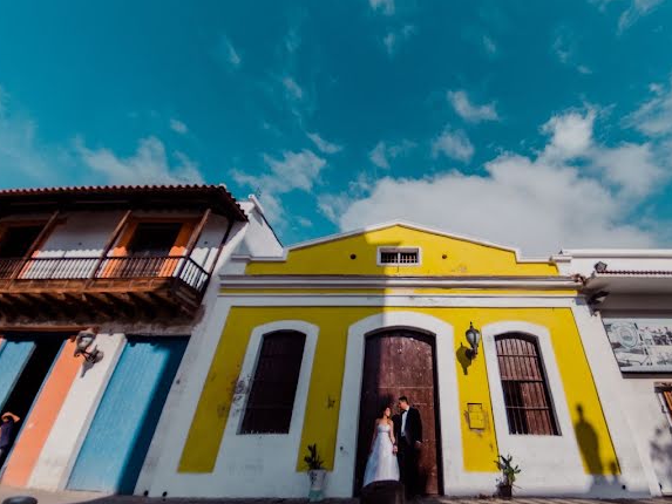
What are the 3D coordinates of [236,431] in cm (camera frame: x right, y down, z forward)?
(-192, 380, 772)

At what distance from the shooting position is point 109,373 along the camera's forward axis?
9292 millimetres

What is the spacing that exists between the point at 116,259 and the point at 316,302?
18.5 feet

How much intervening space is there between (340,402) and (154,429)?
416 cm

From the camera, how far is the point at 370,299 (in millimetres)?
8809

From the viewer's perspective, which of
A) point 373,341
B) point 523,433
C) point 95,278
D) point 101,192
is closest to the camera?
point 523,433

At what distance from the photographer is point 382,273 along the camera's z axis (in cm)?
916

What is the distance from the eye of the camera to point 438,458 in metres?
6.77

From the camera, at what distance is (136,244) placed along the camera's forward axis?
11704 mm

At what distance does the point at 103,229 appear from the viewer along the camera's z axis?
12279 mm

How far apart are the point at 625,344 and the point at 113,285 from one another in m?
12.3

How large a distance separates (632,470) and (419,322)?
5.13 meters

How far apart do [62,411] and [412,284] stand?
8467mm

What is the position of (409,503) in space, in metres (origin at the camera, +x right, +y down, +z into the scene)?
(1.40, 4.54, 6.01)

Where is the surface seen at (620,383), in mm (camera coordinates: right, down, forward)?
(6332, 2944, 6616)

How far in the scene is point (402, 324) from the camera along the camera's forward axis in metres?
8.24

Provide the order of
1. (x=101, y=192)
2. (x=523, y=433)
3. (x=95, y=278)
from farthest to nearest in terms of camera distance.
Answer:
(x=101, y=192), (x=95, y=278), (x=523, y=433)

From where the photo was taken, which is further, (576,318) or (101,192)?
(101,192)

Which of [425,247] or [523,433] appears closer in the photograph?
[523,433]

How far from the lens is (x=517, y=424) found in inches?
266

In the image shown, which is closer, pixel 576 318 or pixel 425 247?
pixel 576 318

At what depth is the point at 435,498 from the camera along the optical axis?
623 centimetres

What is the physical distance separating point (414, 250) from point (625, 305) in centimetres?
545
